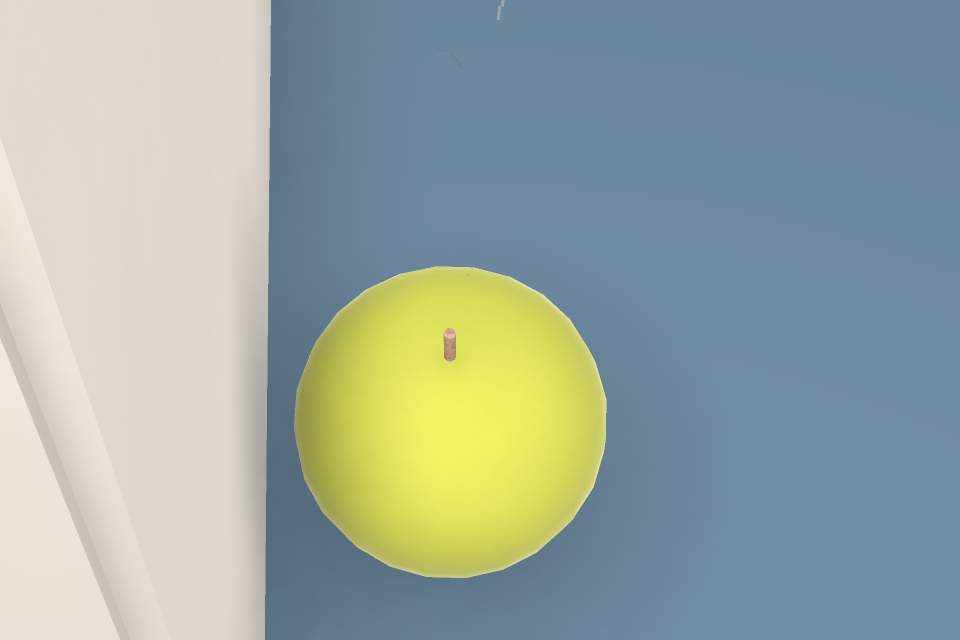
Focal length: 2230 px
Query: Can you tell how far the surface at [244, 338] is from the camera? [centimeters] A rough figure will do.
Result: 47cm
Query: Between the surface at [934, 464] and the surface at [25, 307], how far is it? [centimeters] A rough figure will do.
Result: 33cm
Query: Please tell me whether the surface at [400, 425] or the surface at [25, 307] is farther from the camera.
Result: The surface at [400, 425]
Query: Which has the lower depth value, the surface at [358, 109] or the surface at [458, 401]?
Result: The surface at [458, 401]
